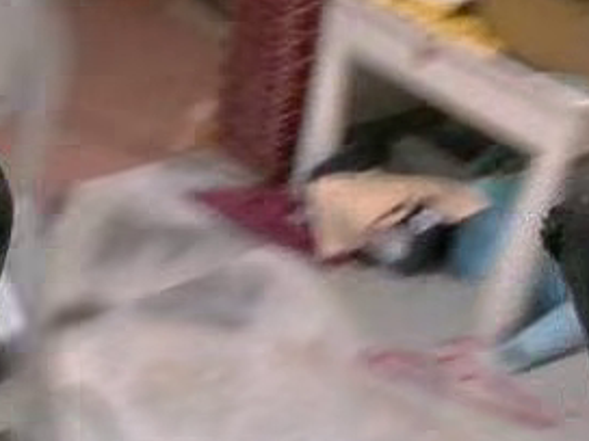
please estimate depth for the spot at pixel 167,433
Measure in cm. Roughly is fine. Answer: 107
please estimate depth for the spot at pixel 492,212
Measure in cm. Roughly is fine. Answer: 129
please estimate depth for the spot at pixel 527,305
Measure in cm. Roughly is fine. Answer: 129
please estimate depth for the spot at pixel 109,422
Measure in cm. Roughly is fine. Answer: 107
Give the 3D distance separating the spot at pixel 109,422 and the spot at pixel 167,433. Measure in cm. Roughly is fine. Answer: 7
